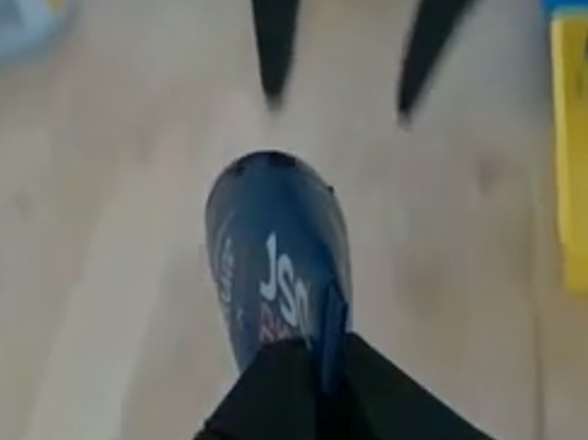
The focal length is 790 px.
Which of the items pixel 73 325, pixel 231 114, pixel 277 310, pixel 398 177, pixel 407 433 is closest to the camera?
pixel 407 433

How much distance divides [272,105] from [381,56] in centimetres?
29.3

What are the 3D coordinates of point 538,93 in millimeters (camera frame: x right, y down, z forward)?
(141, -74, 465)

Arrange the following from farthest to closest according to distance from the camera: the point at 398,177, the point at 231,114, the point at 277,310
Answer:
the point at 231,114
the point at 398,177
the point at 277,310

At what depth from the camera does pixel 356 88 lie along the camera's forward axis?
1.580ft

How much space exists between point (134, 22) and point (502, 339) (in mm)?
328

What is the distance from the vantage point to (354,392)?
0.282 ft

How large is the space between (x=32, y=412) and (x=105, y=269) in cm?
8.4

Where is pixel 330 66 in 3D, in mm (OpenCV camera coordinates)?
(22, -96, 494)

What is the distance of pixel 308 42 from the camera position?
51.0cm

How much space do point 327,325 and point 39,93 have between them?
0.444 metres

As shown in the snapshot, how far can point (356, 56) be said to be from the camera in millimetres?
498

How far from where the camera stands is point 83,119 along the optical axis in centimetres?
48.5

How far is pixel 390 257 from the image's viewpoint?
0.406 meters

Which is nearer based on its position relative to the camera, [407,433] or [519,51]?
[407,433]

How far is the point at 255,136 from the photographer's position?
464mm

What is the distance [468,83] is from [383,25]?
0.245 feet

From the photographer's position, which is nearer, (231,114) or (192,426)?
(192,426)

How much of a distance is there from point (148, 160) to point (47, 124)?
79 mm

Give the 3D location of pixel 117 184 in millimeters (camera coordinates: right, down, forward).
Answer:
(-103, -20, 451)

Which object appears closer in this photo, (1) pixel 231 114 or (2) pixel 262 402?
(2) pixel 262 402

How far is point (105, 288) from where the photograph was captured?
0.409m

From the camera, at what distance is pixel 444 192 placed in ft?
1.405
